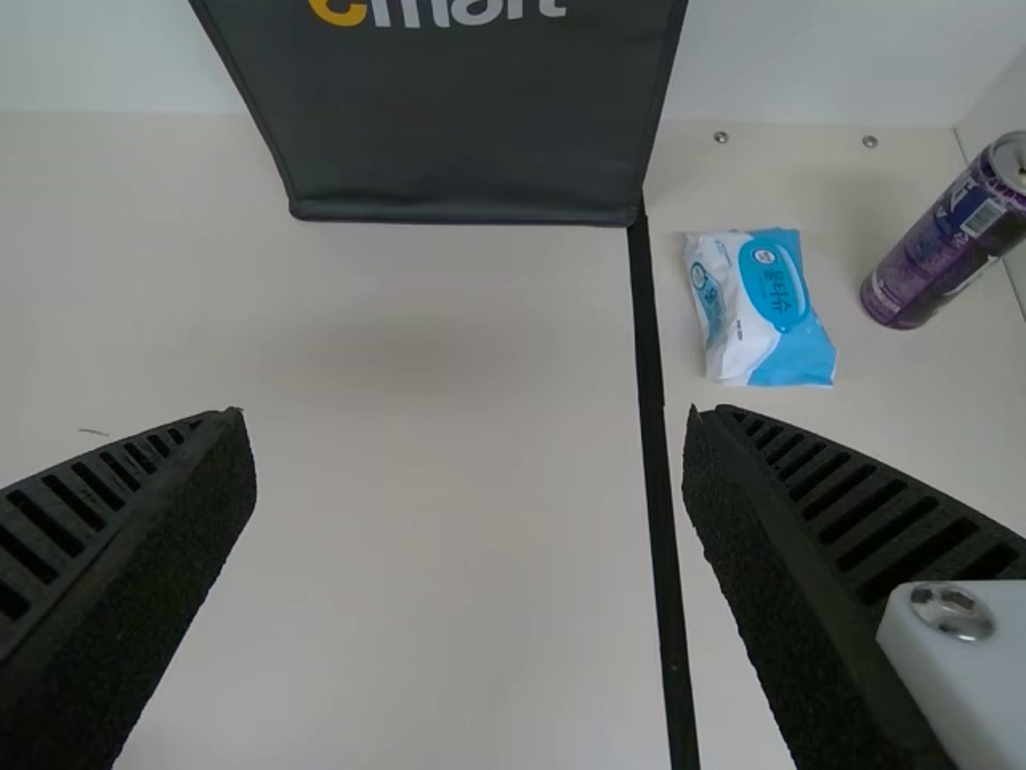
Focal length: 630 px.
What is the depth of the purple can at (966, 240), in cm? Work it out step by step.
True size ~ 5.3 cm
Opposite edges: (930, 208), (991, 263)
Size in the image = sqrt((991 - 930)**2 + (263 - 208)**2) = 82 px
Depth = focal length * true size / size in the image = 630 * 5.3 / 82 = 40.7 cm
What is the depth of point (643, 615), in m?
0.409
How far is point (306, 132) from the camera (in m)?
0.464
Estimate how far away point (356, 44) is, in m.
0.397
